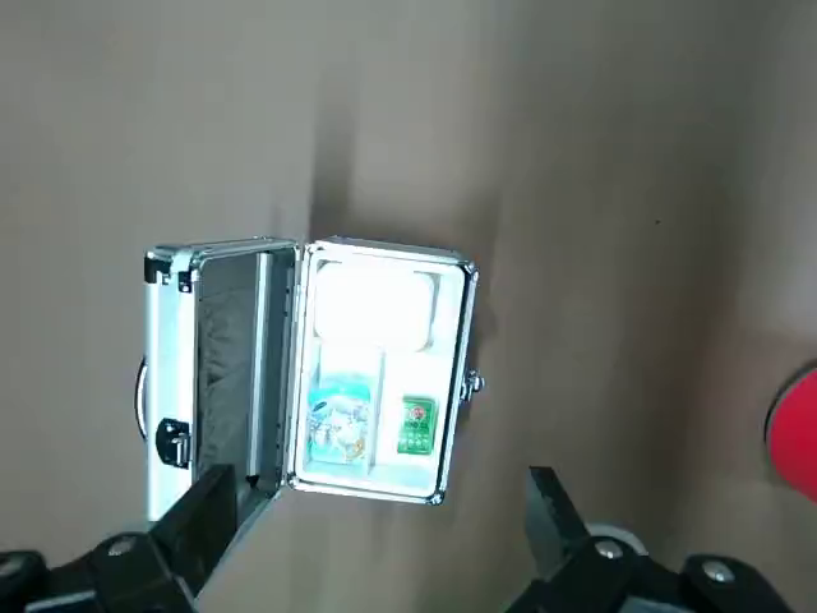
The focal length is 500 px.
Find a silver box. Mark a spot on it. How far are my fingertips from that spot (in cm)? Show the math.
Where the fingertips would meet: at (384, 474), depth ≈ 15.6 cm
Silver box: at (308, 367), depth ≈ 48.5 cm
Forward = object depth - fingertip depth = 48.5 - 15.6 = 32.9 cm
Right of the fingertips ≈ -9.2 cm
Down from the fingertips ≈ 0.2 cm
Distance = sqrt(forward^2 + right^2 + down^2) = sqrt(32.9^2 + (-9.2)^2 + 0.2^2) = 34.2 cm
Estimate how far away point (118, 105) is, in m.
0.543
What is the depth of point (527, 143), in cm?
54.5
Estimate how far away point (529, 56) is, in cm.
52.7
